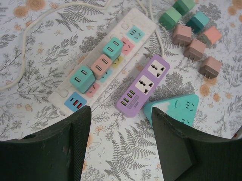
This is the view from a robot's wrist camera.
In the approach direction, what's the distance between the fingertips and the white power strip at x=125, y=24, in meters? 0.265 m
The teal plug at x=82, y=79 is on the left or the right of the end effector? left
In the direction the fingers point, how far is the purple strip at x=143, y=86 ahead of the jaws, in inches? 5.5 in
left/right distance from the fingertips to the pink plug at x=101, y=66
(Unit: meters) 0.037 m left
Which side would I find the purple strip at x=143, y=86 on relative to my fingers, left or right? right
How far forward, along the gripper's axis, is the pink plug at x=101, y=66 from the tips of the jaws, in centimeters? 13.2 cm
